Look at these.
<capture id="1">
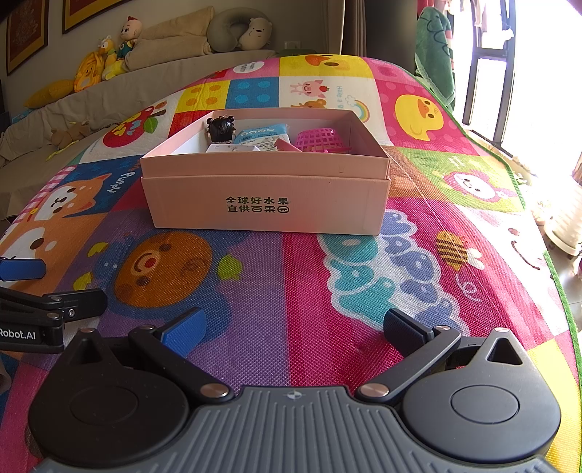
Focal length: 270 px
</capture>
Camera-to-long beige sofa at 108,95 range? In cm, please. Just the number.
101.0
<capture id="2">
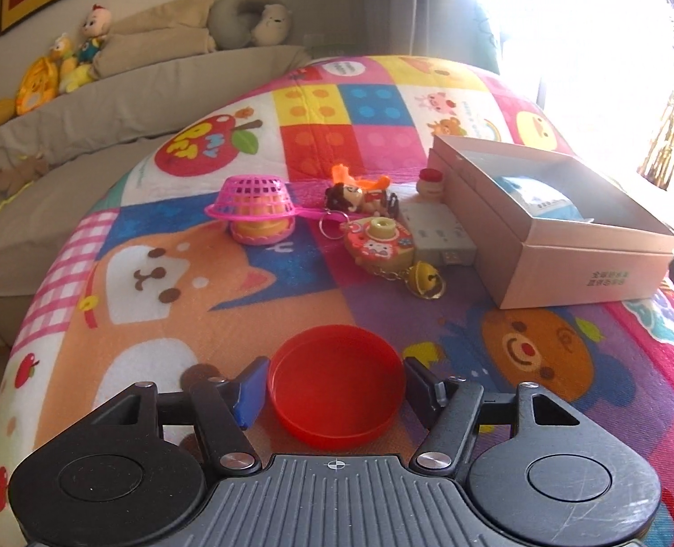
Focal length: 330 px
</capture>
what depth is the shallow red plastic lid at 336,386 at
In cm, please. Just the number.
14.1
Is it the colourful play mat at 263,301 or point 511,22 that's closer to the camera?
colourful play mat at 263,301
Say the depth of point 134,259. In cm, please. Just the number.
24.4
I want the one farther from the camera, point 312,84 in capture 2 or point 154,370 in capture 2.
point 312,84 in capture 2
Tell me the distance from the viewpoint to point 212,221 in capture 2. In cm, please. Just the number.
29.8
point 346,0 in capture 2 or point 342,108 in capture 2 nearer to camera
point 342,108 in capture 2
